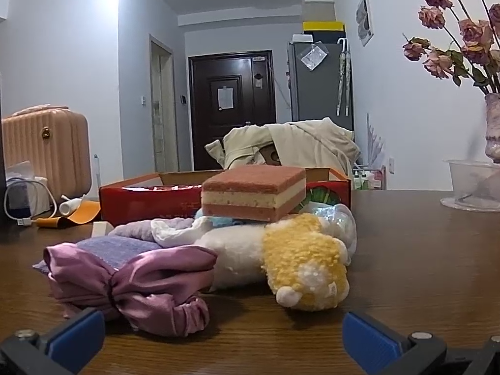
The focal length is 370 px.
1. Say the depth of the yellow-and-white plush toy. (Unit: inches) Roughly is fine.
About 9 inches.
2. Can you tell how far the purple satin bow is from the camera? (Unit: inches) Roughly is fine.
About 9 inches.
3. The red cardboard box — depth? (Unit: inches) Roughly is fine.
About 18 inches.
